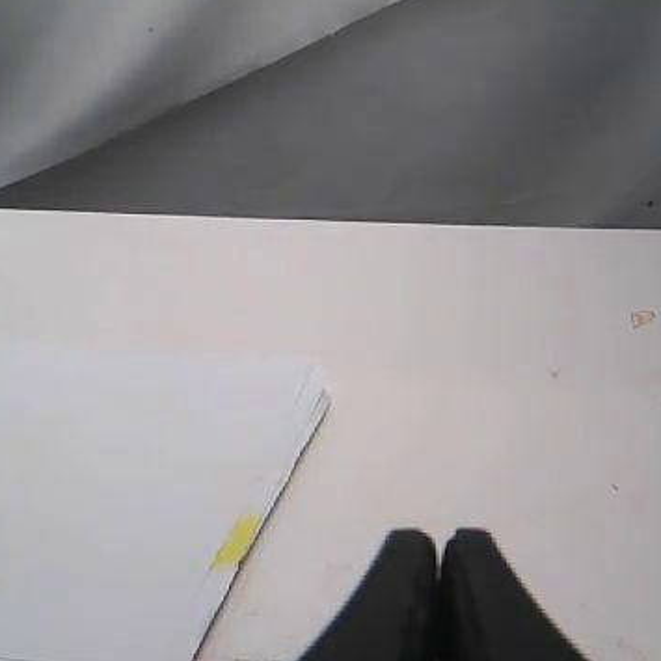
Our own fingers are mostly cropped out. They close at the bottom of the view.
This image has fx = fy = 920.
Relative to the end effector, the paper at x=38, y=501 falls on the left.
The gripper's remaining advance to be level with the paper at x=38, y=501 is 26.6 centimeters.
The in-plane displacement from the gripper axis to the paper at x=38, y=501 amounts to 17.0 centimeters left and 11.6 centimeters down.
